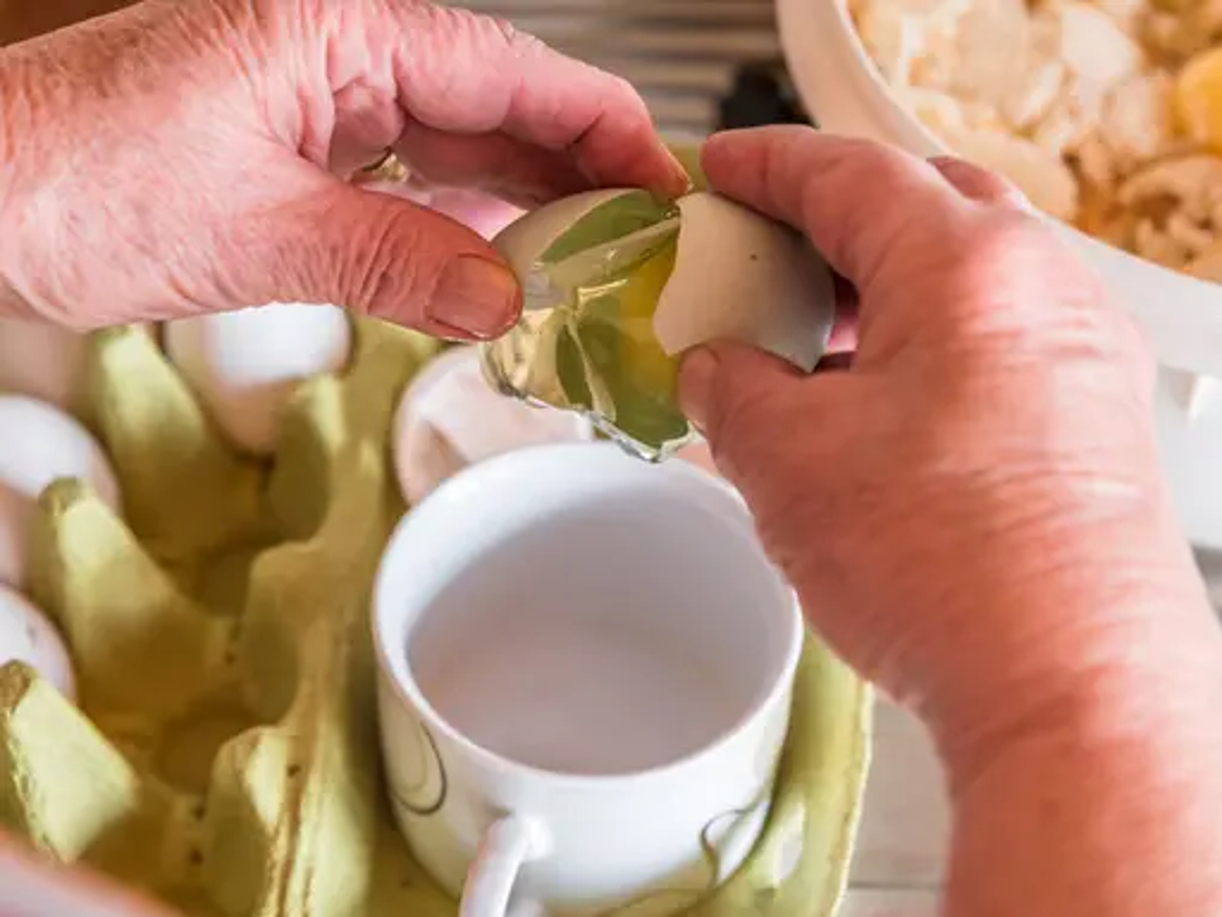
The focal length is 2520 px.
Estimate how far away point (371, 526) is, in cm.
54.1
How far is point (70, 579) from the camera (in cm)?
51.3
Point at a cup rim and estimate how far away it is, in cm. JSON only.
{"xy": [571, 471], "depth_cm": 51.1}
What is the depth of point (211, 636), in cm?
54.0
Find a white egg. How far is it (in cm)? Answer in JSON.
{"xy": [712, 275], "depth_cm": 42.8}
